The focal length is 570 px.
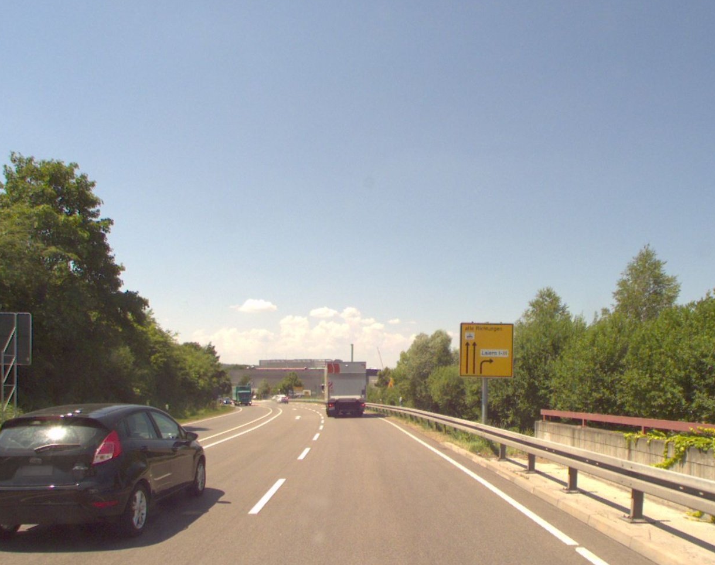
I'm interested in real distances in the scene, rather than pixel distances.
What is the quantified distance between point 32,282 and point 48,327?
3560 millimetres

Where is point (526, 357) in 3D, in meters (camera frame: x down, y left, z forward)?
(4.46, -10.06, 33.36)

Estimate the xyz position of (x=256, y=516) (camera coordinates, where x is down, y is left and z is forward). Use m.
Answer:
(2.93, 1.29, 6.85)

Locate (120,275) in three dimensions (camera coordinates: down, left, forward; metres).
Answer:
(-0.18, 11.05, 27.24)

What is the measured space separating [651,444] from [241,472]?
7.47 metres

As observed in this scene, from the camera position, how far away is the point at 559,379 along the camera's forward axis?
3013 cm

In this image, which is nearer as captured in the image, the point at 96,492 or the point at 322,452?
the point at 96,492

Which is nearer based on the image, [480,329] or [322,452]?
[322,452]

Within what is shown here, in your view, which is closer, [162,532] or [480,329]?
[162,532]

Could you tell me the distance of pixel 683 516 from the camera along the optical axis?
651 cm

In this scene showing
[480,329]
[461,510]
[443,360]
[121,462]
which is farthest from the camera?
[443,360]

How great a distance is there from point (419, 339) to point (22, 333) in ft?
180

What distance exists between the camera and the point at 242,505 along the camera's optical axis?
7504mm

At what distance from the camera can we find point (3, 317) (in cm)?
1994

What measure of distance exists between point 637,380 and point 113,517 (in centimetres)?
2046

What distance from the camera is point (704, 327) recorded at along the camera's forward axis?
1941 cm

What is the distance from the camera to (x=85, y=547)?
490cm

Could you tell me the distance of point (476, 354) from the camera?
21004mm

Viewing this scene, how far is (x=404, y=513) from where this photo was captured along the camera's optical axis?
6.80 m

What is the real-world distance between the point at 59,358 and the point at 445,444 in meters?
23.2

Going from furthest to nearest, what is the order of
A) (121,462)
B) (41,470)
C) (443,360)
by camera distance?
(443,360) > (121,462) > (41,470)

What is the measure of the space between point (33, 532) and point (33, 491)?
0.34 meters

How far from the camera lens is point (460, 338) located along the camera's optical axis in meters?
23.7
